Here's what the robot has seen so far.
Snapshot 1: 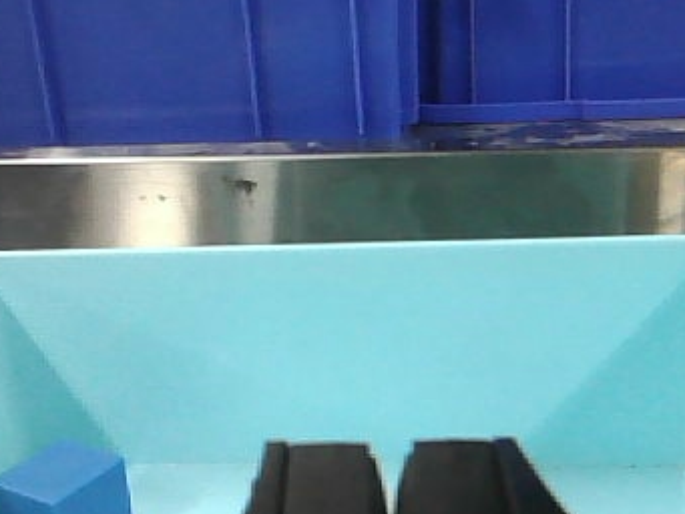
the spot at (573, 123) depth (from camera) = 0.665 m
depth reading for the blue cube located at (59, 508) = 0.358 m
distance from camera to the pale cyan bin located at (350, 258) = 0.404 m
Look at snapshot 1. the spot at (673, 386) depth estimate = 0.397 m
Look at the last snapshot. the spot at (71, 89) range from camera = 0.652 m
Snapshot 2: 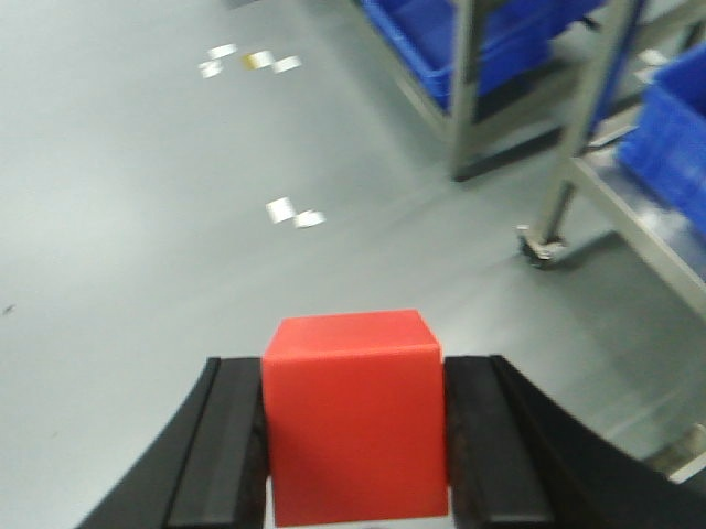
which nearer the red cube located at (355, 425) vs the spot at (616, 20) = The red cube located at (355, 425)
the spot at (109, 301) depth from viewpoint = 1.204 m
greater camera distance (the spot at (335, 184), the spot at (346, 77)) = The spot at (346, 77)
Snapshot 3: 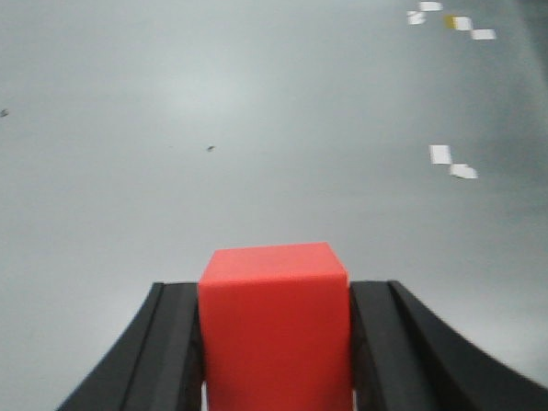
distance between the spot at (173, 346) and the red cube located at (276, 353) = 0.023 m
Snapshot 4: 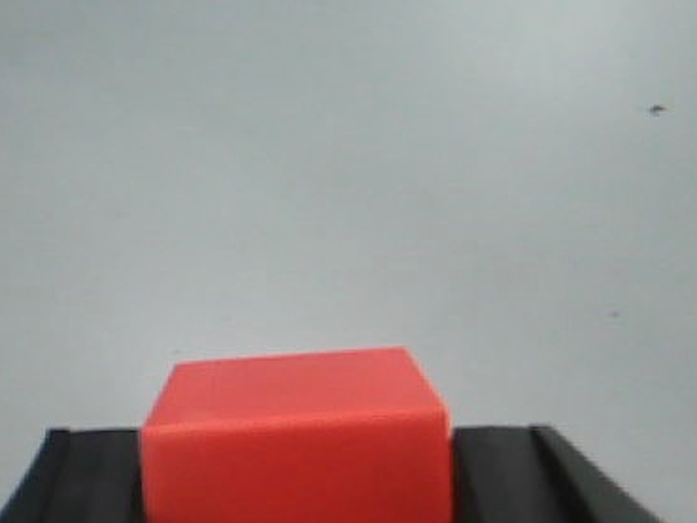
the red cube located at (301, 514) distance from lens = 0.099 m
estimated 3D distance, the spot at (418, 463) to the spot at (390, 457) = 0.003 m
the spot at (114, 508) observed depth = 0.092 m
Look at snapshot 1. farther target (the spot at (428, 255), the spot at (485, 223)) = The spot at (485, 223)
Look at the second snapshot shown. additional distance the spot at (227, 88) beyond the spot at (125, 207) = 0.278 m
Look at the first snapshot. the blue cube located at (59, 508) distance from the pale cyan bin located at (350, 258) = 0.143 m
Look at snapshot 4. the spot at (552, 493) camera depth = 0.096 m
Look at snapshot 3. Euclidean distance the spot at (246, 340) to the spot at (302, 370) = 0.014 m
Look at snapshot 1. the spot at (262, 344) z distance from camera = 0.419 m
